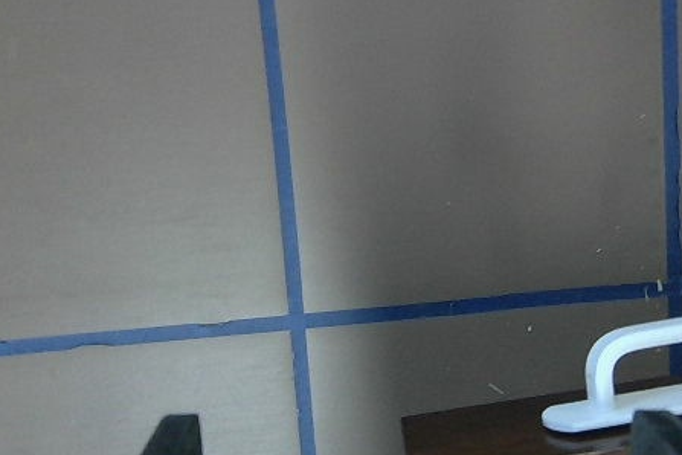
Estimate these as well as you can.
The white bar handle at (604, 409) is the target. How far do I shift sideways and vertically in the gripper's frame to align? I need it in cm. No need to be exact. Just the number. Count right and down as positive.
(8, 5)
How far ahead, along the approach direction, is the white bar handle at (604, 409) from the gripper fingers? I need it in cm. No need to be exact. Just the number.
12
